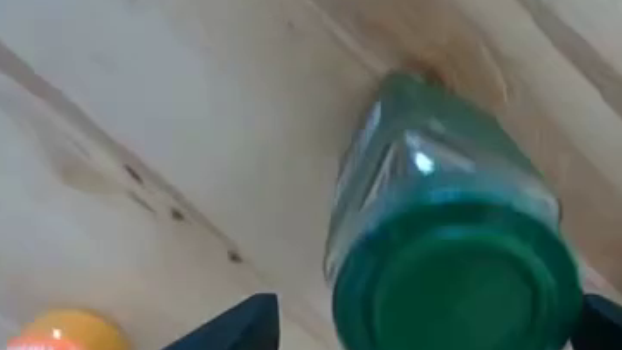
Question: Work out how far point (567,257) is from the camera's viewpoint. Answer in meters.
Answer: The camera is separated from point (567,257) by 0.094 meters.

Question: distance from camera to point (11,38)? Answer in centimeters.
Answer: The z-distance from the camera to point (11,38) is 20.2 centimeters.

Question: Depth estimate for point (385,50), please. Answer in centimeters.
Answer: Point (385,50) has a depth from the camera of 19.0 centimeters.

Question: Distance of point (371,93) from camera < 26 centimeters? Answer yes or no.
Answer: yes

